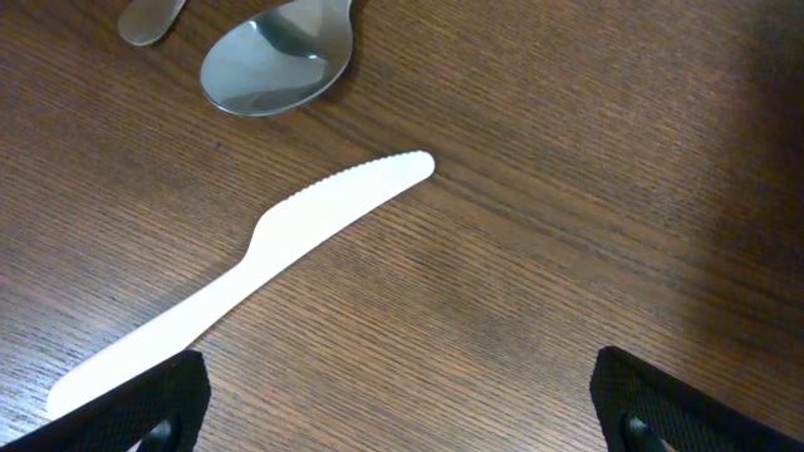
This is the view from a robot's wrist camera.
Prompt: The metal utensil at (x=146, y=19) vs. the white plastic knife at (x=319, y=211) — which is nearer the gripper? Tell me briefly.
Response: Closest is the white plastic knife.

Prompt: In this picture, the metal spoon at (x=278, y=60) is left of the gripper or right? Tell me briefly.
Response: Going by the photo, left.

Prompt: In the eye-in-hand camera, how far vertically is the metal spoon at (x=278, y=60) from the gripper's approach line? Measure in cm. Tell me briefly.
Response: Offset is 6.1 centimeters up.

Prompt: How far ahead of your fingertips is the metal spoon at (x=278, y=60), counting only the way the gripper faces? Measure in cm. Tell me briefly.
Response: Around 9.1 centimeters to go.

